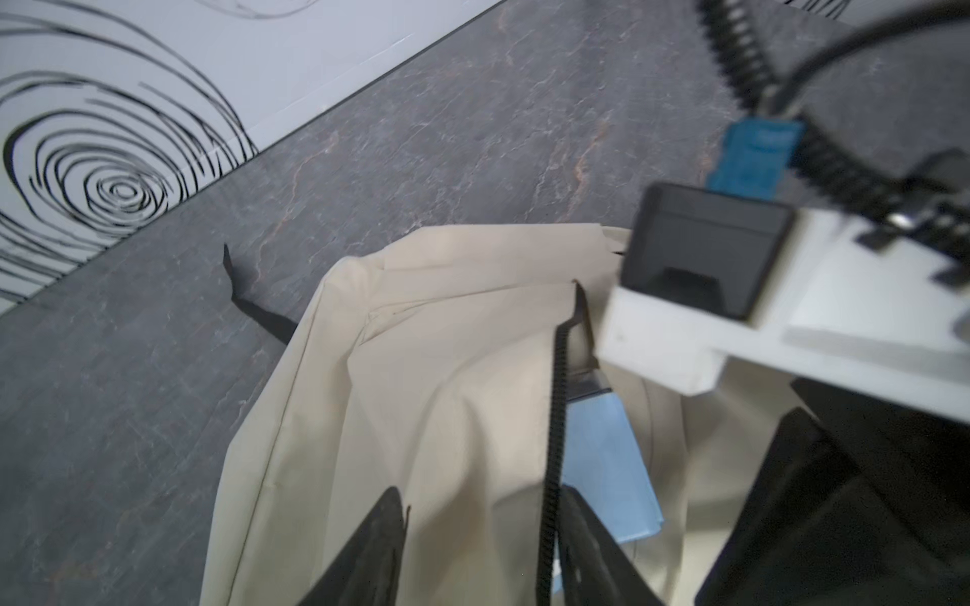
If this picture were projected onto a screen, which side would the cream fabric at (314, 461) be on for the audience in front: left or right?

left

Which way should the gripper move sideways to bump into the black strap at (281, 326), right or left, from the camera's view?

left

